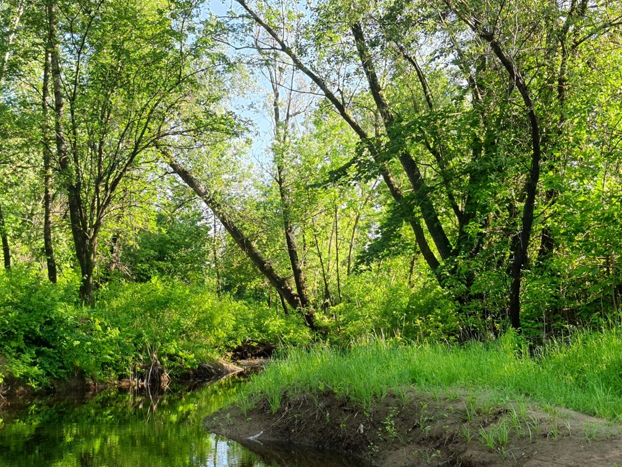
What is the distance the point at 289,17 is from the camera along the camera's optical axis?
23.9 meters

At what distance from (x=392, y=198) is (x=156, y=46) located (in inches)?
301

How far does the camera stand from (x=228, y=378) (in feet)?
84.5

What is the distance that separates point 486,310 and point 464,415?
6.08 m

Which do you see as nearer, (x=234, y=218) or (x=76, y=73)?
(x=76, y=73)

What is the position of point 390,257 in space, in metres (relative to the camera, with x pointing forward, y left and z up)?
(19.37, -1.81, -0.59)

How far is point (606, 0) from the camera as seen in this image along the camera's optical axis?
14.6 metres

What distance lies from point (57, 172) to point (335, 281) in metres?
16.8

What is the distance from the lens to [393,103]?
19.9m

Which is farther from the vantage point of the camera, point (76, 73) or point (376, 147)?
point (76, 73)

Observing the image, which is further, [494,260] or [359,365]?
[494,260]

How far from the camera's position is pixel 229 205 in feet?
88.4

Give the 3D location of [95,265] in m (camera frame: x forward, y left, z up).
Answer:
(25.99, 6.98, -1.03)

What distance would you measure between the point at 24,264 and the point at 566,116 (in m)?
15.3

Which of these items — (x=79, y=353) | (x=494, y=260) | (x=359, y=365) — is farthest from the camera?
(x=79, y=353)

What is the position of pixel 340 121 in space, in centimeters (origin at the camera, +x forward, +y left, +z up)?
(2870, -95, 382)

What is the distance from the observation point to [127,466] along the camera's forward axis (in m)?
10.9

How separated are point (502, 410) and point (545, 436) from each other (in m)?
0.87

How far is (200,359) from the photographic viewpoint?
935 inches

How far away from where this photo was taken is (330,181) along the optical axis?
61.5 feet

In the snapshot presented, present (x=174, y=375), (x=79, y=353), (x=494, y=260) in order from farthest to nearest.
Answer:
(x=174, y=375) > (x=79, y=353) > (x=494, y=260)

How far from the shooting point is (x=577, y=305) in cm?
1479

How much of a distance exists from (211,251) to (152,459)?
83.9ft
